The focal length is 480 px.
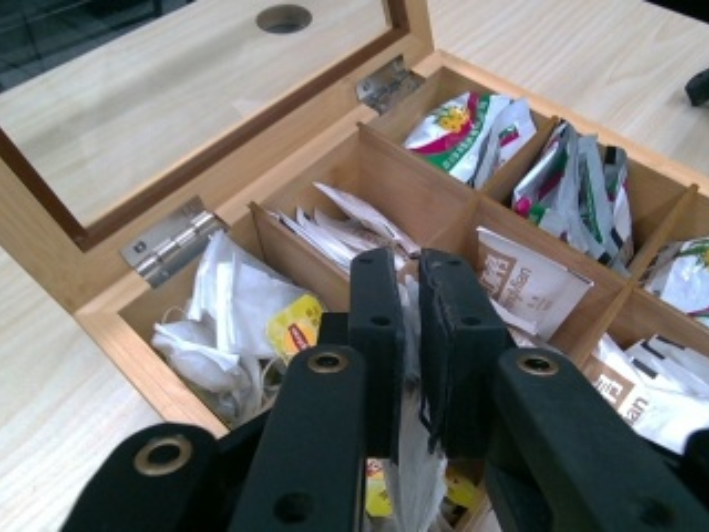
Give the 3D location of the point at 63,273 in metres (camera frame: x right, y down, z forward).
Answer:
(-0.106, 0.003, 0.176)

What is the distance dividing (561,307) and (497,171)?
67 millimetres

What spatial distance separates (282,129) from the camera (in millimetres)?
220

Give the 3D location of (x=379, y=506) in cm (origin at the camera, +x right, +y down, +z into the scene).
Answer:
(0.8, 7.9, 15.7)

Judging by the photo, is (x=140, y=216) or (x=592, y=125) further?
(x=592, y=125)

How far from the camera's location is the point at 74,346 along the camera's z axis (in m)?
0.254

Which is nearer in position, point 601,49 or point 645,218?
point 645,218

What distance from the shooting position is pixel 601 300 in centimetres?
19.2

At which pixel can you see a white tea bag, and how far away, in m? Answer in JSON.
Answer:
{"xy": [408, 466], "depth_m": 0.094}

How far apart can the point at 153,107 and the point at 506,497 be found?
7.18 inches

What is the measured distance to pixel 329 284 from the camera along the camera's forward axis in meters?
0.198

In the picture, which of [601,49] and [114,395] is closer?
[114,395]

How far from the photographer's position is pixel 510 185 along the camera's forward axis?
229 millimetres

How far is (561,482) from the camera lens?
0.175 ft

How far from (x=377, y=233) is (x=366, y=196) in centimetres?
2.5

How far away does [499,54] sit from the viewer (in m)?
0.396

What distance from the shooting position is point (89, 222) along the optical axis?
0.179 meters

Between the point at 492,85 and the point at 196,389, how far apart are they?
208mm
